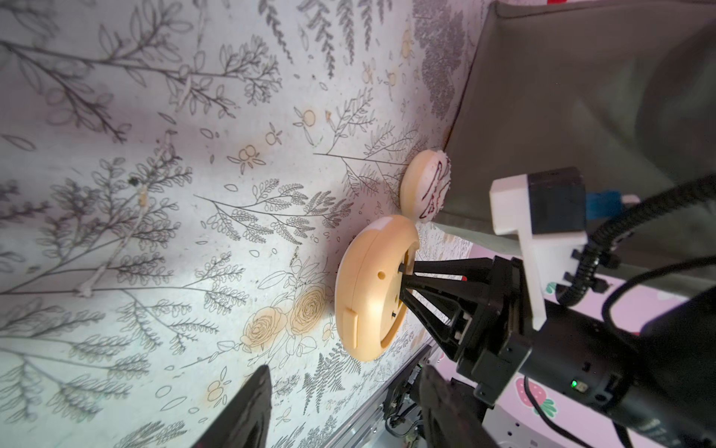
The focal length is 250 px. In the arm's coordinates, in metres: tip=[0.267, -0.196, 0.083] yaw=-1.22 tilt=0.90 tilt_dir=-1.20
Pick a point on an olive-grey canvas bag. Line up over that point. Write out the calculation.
Olive-grey canvas bag: pixel (561, 97)
Spot straight below the gripper: (244, 293)
Offset right in the image ≈ 0.285 m
Offset up in the image ≈ 0.089 m
Image right, in the arm's axes = (cos(yaw), sin(yaw)) = (cos(-1.22), sin(-1.22)) = (0.344, -0.939)
Image up, in the arm's axes = (-sin(yaw), cos(yaw)) = (0.939, 0.344)
Move = offset right × image right + offset up × image up = 0.285 × (0.344, -0.939) + 0.089 × (0.939, 0.344) = (0.182, -0.237) m
Target = tip + move = (0.267, -0.196) + (0.182, -0.237) = (0.449, -0.433) m
Distance to move = √(0.182² + (-0.237)²) = 0.299 m
Lined up already (within 0.02 m)? 0.299 ≥ 0.02, so no
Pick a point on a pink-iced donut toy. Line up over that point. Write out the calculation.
Pink-iced donut toy: pixel (425, 185)
Spot straight below the gripper: (244, 293)
Offset right in the image ≈ 0.158 m
Offset up in the image ≈ 0.025 m
Image right, in the arm's axes = (cos(yaw), sin(yaw)) = (cos(-1.22), sin(-1.22)) = (0.344, -0.939)
Image up, in the arm's axes = (-sin(yaw), cos(yaw)) = (0.939, 0.344)
Move = offset right × image right + offset up × image up = 0.158 × (0.344, -0.939) + 0.025 × (0.939, 0.344) = (0.078, -0.140) m
Target = tip + move = (0.267, -0.196) + (0.078, -0.140) = (0.345, -0.336) m
Distance to move = √(0.078² + (-0.140)²) = 0.160 m
Lined up already (within 0.02 m)? 0.160 ≥ 0.02, so no
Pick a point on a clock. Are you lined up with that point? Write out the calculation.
Clock: pixel (368, 295)
Spot straight below the gripper: (244, 293)
Offset right in the image ≈ 0.057 m
Offset up in the image ≈ -0.017 m
Image right, in the arm's axes = (cos(yaw), sin(yaw)) = (cos(-1.22), sin(-1.22)) = (0.344, -0.939)
Image up, in the arm's axes = (-sin(yaw), cos(yaw)) = (0.939, 0.344)
Move = offset right × image right + offset up × image up = 0.057 × (0.344, -0.939) + (-0.017) × (0.939, 0.344) = (0.004, -0.059) m
Target = tip + move = (0.267, -0.196) + (0.004, -0.059) = (0.271, -0.255) m
Distance to move = √(0.004² + (-0.059)²) = 0.059 m
Lined up (within 0.02 m)? 0.059 ≥ 0.02, so no
